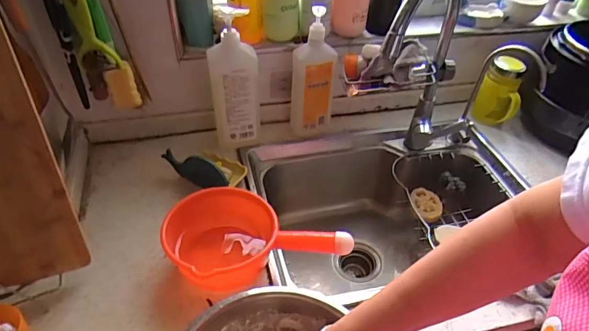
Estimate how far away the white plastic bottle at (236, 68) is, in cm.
84.5
